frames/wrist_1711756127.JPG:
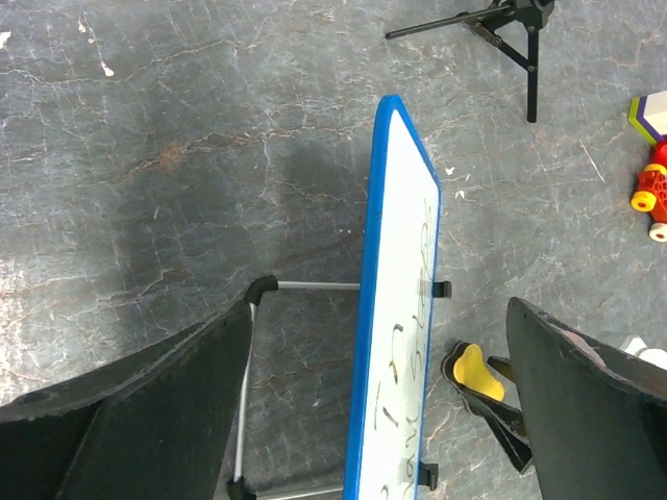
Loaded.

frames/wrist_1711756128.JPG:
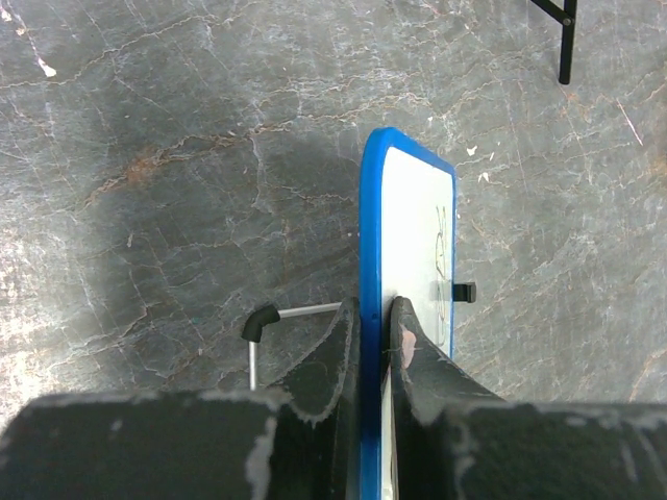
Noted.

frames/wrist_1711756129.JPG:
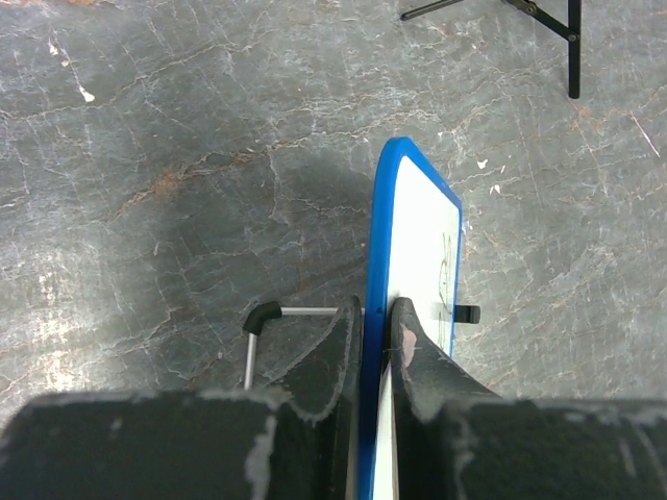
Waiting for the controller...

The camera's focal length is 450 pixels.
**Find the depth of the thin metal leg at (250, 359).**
I'd estimate 279 millimeters.

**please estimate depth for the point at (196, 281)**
It's 269 millimeters away.

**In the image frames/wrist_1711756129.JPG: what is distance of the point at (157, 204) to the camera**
Somewhere near 259 millimeters.

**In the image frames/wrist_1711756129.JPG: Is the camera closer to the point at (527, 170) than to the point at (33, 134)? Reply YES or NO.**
NO

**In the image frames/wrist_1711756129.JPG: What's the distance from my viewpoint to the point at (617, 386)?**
About 435 millimeters from the camera.

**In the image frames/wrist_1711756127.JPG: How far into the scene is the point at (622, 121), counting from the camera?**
Looks like 532 millimeters.

